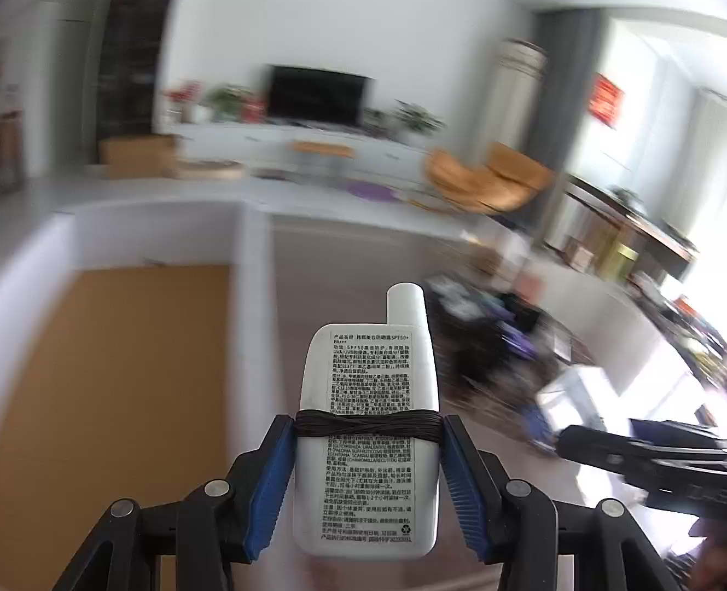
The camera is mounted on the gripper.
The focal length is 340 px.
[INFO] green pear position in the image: Green pear not visible.
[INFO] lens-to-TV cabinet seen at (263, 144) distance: 104.6 inches.
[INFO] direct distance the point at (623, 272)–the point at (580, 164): 38.4 inches.
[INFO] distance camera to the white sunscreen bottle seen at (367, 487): 3.7 inches.
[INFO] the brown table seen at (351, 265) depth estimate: 22.0 inches.
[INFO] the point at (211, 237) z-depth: 16.1 inches.
